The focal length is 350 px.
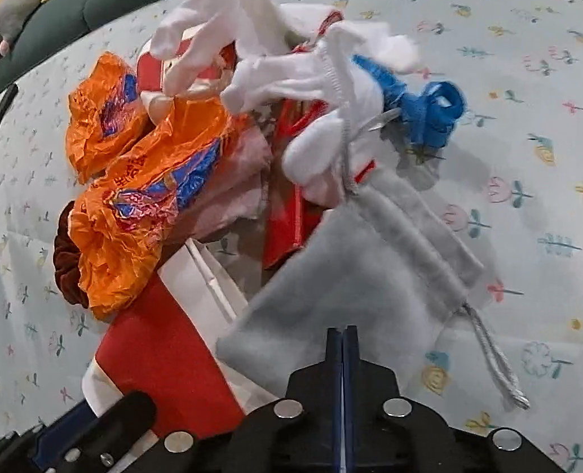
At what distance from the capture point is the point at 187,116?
186mm

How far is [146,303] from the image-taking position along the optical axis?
14.2 centimetres

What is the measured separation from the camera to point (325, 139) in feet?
0.38

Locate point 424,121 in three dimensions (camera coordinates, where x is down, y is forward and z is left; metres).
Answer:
(-0.057, 0.154, -0.063)

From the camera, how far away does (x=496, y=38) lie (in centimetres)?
18.8

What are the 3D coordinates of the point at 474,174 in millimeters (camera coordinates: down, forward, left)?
(-33, 160, -93)

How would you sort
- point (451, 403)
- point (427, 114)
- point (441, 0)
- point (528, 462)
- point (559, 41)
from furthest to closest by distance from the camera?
point (441, 0) → point (559, 41) → point (427, 114) → point (451, 403) → point (528, 462)

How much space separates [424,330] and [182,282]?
10.2cm

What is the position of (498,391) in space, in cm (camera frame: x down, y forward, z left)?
(6.8, 12.3, -8.9)

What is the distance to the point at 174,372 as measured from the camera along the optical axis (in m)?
0.13

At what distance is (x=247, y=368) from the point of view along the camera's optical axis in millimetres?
120

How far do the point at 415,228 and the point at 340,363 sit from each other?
62mm

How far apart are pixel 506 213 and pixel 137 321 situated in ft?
0.59

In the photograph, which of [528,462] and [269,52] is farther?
[269,52]

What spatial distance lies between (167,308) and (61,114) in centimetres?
31.8

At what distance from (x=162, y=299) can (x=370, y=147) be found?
0.421 ft

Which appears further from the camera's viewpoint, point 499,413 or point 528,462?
point 499,413

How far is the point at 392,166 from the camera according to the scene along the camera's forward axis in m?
0.17

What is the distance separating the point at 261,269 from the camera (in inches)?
6.94

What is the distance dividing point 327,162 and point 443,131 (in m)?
0.07

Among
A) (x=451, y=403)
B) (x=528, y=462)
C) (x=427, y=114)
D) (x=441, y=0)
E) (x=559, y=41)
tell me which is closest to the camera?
(x=528, y=462)

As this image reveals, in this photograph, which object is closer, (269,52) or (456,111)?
(456,111)

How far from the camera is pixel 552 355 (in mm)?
119
